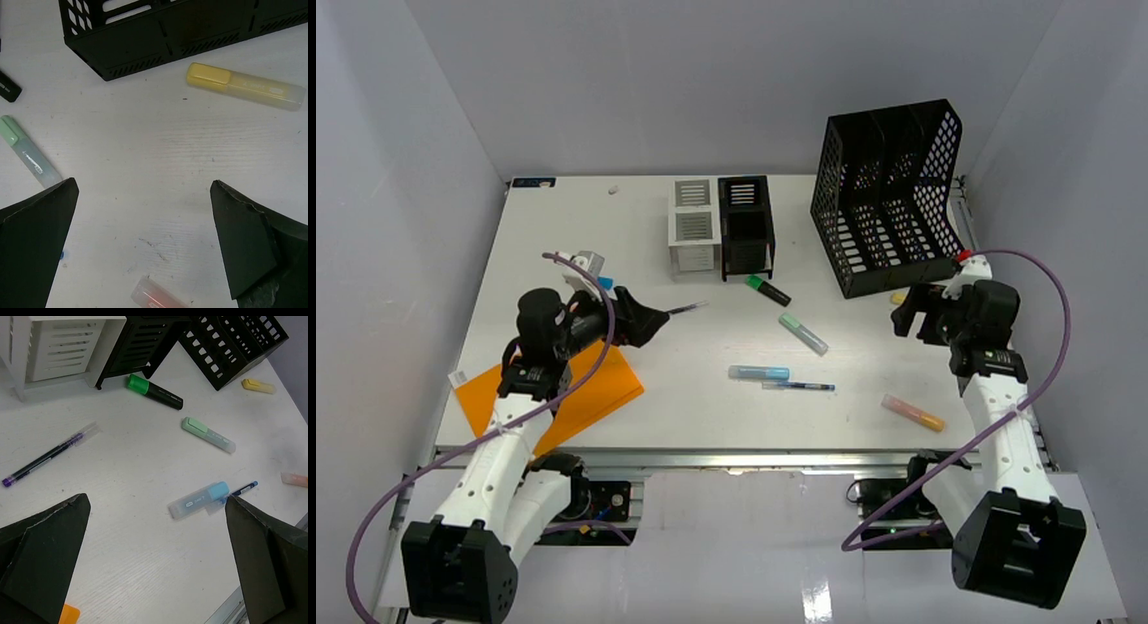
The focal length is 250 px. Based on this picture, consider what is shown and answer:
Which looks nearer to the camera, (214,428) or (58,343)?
(58,343)

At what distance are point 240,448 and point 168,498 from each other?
0.214 metres

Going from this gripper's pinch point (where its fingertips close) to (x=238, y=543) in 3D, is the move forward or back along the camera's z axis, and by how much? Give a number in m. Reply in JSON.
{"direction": "back", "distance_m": 0.028}

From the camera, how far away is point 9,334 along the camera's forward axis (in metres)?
0.272

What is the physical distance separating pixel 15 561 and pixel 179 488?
327 millimetres

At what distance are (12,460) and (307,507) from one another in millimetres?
572

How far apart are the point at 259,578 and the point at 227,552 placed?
1.069 feet

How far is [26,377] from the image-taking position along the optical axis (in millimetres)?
308

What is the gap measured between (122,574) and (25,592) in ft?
0.792

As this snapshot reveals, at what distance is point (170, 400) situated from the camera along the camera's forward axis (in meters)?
0.440

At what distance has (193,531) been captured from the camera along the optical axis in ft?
1.253

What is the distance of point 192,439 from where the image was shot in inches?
17.70

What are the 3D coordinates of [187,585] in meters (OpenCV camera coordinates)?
(0.047, 0.161, 0.347)

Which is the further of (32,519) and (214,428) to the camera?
(214,428)

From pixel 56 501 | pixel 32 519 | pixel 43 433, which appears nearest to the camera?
pixel 32 519

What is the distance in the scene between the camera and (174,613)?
0.324 m

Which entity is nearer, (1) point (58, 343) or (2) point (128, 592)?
(1) point (58, 343)

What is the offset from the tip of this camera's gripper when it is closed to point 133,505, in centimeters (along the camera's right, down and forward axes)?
(-3.0, 3.0, 20.2)

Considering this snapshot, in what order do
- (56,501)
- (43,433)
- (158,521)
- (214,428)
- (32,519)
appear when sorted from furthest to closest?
1. (214,428)
2. (158,521)
3. (43,433)
4. (56,501)
5. (32,519)

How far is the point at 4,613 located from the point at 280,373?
868 mm

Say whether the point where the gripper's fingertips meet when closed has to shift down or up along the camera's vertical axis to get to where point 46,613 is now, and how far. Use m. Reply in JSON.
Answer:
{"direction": "down", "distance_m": 0.039}

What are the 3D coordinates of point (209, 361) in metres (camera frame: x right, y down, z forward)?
(0.117, -0.228, 0.526)

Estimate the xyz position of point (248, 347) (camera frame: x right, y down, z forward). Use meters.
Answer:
(0.227, -0.293, 0.592)

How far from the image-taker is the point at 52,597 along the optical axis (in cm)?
10.6

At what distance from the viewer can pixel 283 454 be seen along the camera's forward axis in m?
0.571

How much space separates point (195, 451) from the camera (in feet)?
1.450

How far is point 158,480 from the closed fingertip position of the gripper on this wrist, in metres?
0.236
